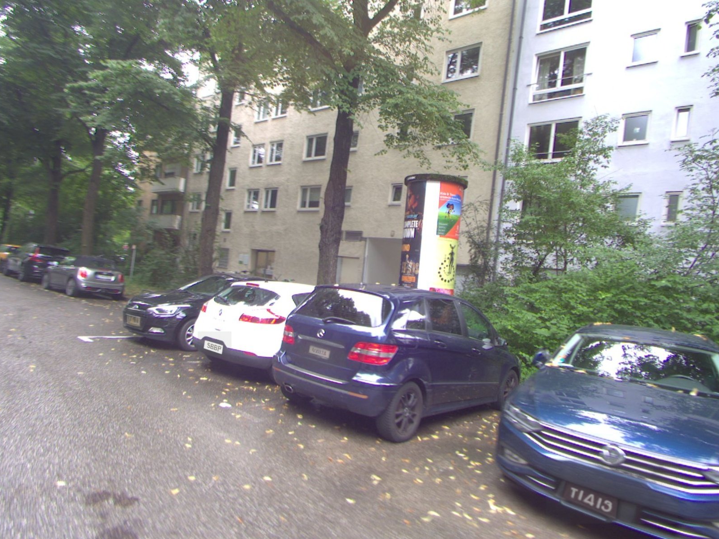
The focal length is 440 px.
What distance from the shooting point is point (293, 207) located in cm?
2557

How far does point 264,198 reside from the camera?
27443 mm

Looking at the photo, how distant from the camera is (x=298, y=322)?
506 centimetres

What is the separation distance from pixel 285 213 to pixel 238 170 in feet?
18.9

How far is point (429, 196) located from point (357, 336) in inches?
252

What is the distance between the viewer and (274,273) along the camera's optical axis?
85.8ft

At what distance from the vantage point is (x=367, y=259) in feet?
72.3

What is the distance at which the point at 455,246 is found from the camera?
1049cm

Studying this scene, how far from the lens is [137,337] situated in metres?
8.57

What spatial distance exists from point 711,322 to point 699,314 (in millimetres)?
418

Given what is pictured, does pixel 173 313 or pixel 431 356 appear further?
pixel 173 313

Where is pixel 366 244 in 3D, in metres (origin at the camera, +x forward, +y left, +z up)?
(22.03, -0.34, 1.21)

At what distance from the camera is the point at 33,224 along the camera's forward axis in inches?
1178

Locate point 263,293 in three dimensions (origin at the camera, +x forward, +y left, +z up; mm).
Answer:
(6570, 1437, -349)

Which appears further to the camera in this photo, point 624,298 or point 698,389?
point 624,298

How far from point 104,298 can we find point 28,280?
5227 mm

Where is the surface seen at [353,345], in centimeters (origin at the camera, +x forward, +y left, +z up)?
(443, 6, -73)

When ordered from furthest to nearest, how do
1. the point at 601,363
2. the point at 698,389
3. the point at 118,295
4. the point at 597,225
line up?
1. the point at 118,295
2. the point at 597,225
3. the point at 601,363
4. the point at 698,389

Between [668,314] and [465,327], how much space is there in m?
4.01

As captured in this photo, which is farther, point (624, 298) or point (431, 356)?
point (624, 298)

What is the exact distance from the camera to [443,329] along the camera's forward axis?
5635 mm

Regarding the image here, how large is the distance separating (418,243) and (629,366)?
222 inches

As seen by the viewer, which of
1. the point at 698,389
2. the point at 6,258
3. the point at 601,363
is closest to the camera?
the point at 698,389
